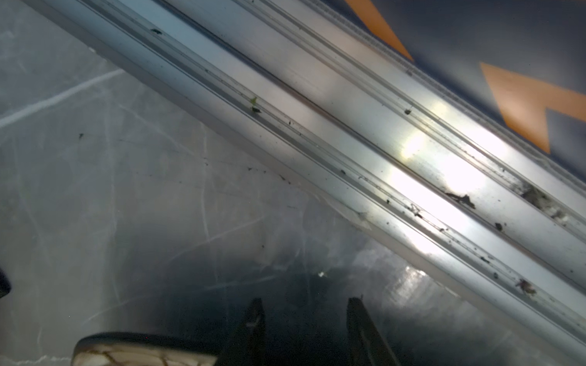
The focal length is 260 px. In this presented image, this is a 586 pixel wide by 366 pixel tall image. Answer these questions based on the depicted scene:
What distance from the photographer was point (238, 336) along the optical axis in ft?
0.259

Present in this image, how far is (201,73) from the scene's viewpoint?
10.6 centimetres

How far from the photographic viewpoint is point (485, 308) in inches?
4.25

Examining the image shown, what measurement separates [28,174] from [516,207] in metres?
0.231

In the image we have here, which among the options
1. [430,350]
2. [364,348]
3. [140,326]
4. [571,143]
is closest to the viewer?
[364,348]

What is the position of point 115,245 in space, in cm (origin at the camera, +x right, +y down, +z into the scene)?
(-8.3, 2.7, 12.8)

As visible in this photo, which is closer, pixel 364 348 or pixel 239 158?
pixel 364 348

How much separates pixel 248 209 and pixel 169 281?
0.053 meters

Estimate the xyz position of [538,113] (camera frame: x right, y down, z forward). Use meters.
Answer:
(0.092, -0.024, 0.091)

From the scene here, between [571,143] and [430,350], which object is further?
[430,350]

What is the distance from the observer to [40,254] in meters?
0.137

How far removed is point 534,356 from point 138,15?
0.215 m

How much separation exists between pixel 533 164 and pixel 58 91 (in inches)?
8.65

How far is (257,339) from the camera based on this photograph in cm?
8.2

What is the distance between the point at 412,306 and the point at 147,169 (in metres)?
0.127

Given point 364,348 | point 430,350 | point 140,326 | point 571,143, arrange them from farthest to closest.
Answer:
1. point 140,326
2. point 430,350
3. point 571,143
4. point 364,348

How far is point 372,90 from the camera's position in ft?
0.403

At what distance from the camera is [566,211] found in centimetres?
12.0

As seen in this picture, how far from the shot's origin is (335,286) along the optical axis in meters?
0.115

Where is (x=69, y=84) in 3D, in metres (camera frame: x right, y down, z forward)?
(-0.094, -0.040, 0.112)

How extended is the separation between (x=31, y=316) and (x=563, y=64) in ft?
0.793

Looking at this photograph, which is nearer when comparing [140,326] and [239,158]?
[239,158]

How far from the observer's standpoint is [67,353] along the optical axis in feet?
0.495
